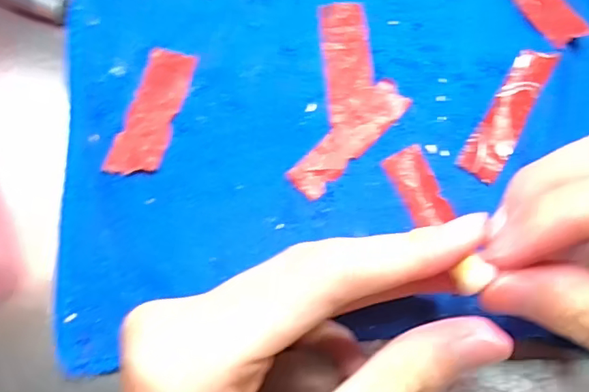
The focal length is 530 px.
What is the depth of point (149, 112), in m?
0.219
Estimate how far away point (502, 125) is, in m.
0.215
